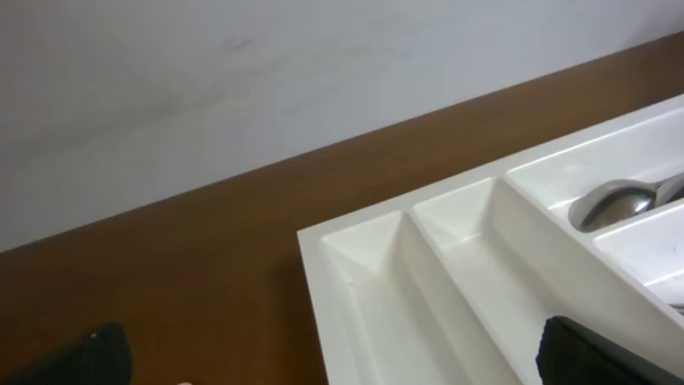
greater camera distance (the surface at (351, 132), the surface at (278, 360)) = surface at (351, 132)
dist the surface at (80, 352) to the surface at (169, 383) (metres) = 0.29
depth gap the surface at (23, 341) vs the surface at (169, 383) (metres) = 0.09
